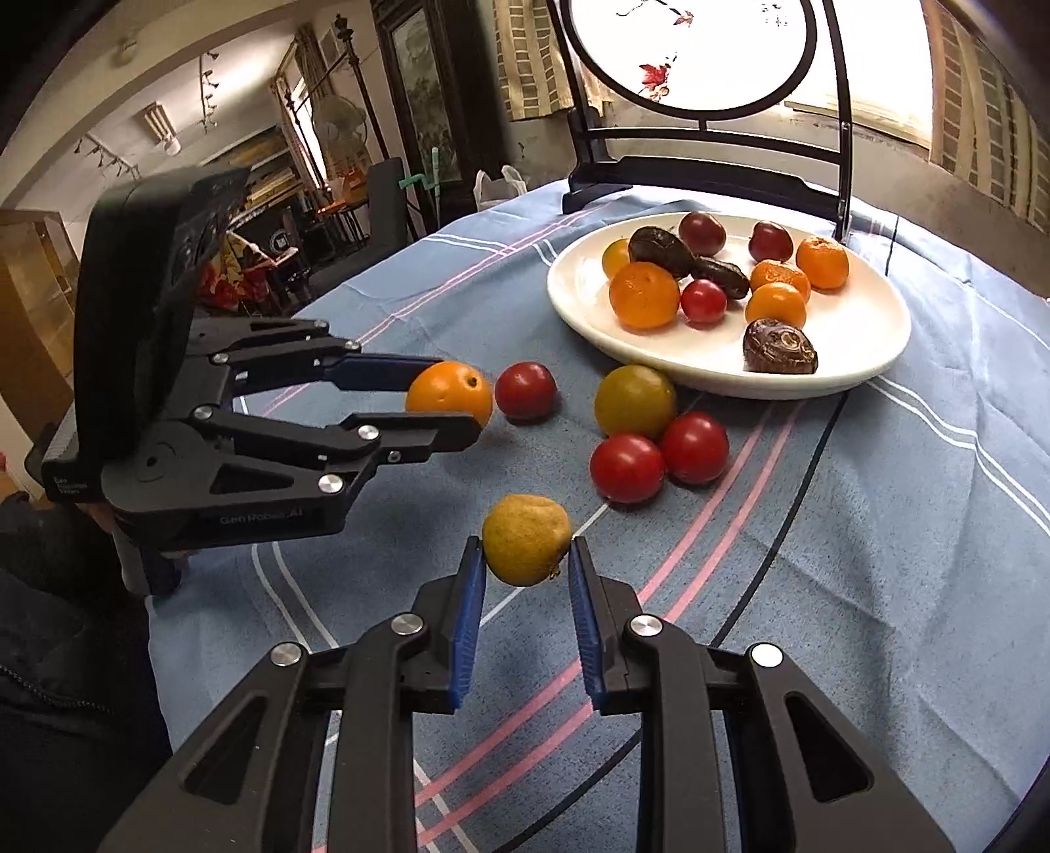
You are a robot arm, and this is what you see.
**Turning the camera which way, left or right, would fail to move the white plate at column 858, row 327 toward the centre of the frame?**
Left.

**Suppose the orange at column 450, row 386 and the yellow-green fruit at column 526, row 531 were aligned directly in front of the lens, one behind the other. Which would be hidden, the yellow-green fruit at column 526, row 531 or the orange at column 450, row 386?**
The orange.

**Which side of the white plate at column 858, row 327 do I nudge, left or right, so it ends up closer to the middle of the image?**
Right.

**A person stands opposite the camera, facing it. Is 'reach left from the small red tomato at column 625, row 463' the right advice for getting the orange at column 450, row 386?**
No.

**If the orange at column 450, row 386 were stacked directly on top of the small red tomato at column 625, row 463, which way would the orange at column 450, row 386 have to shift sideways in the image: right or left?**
Right.

